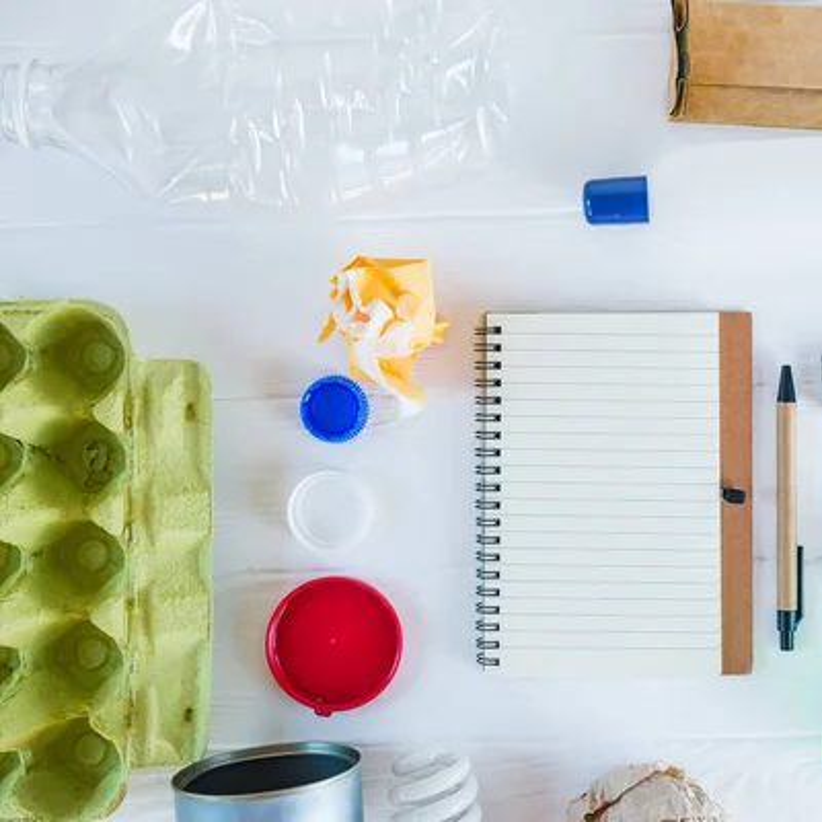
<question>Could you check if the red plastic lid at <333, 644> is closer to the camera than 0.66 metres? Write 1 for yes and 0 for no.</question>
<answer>0</answer>
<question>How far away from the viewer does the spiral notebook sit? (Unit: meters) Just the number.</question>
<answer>0.874</answer>
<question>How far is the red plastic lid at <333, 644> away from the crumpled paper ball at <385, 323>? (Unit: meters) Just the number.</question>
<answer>0.164</answer>
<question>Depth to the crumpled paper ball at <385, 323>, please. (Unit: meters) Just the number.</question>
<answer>0.835</answer>
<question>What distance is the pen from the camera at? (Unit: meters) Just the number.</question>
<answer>0.867</answer>
